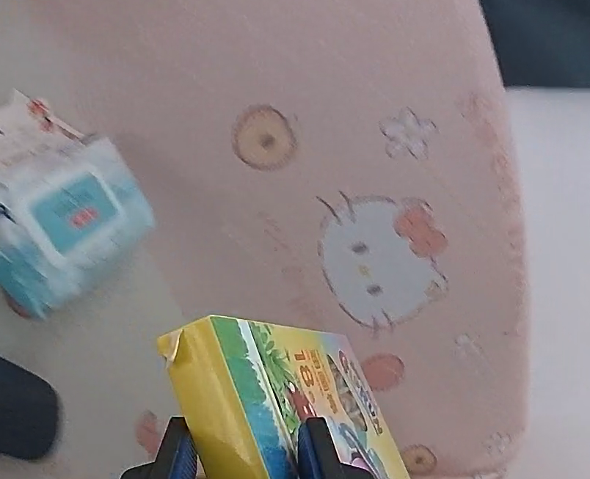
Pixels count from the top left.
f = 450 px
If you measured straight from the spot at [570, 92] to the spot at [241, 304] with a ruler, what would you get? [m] 0.509
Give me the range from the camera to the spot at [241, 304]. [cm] 53.3
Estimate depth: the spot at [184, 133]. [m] 0.443
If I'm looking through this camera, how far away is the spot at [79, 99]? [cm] 40.3
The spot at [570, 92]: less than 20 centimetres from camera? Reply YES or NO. NO
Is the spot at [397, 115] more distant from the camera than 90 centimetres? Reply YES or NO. NO
